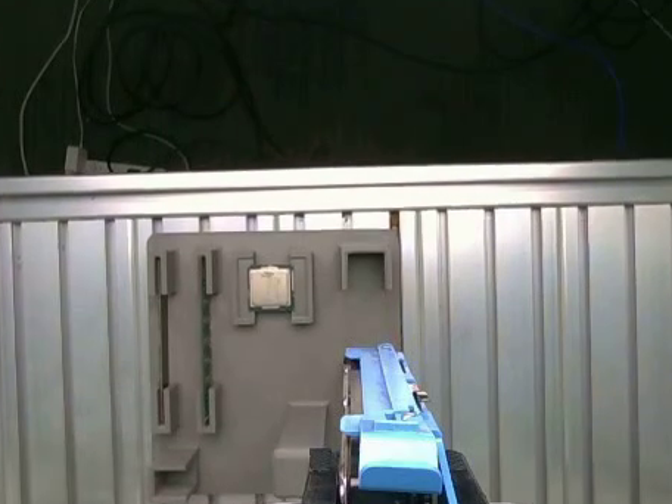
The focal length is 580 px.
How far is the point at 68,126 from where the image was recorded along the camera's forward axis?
1.349 metres

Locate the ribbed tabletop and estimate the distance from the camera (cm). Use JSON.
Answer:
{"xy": [593, 330], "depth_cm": 48.5}

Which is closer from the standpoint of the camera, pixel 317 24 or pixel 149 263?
pixel 149 263

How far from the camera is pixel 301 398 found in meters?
0.483

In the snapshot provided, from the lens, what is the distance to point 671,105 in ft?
4.310

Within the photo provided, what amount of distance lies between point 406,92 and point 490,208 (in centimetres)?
89.7

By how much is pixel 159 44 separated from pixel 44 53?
268 millimetres

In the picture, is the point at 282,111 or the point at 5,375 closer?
the point at 5,375

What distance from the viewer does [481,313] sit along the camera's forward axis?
0.488 m

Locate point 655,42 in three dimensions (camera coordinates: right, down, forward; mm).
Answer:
(737, -486, 1309)

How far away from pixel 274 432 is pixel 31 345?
0.218 metres

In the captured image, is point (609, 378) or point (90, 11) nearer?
point (609, 378)

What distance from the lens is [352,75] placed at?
1324mm

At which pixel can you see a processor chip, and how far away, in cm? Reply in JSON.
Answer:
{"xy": [270, 289], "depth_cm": 47.1}

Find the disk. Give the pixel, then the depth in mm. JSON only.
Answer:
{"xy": [391, 407], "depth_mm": 165}

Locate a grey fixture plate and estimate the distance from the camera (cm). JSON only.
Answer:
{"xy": [186, 348], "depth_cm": 48.3}

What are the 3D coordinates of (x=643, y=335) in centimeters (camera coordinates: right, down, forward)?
(26.1, 7.1, 48.4)

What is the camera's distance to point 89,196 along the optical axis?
0.494 m

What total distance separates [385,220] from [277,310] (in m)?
0.116

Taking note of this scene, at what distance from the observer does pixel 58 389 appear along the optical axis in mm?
497

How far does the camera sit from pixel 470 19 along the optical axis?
1314 millimetres
